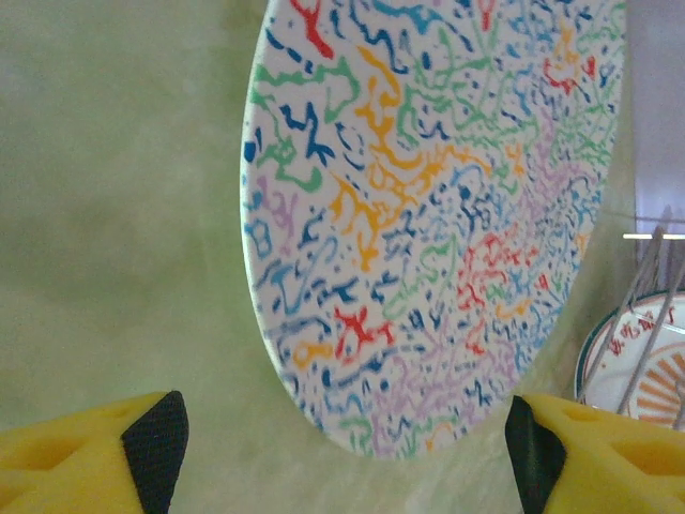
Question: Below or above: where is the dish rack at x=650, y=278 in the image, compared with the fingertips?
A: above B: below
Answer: A

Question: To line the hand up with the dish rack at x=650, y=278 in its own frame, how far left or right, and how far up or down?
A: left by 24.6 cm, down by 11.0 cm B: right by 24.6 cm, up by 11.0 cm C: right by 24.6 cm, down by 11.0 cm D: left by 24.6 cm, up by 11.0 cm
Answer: C

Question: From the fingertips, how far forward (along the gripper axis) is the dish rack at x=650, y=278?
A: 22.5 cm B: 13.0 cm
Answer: A

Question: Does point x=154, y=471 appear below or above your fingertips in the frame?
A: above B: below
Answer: B

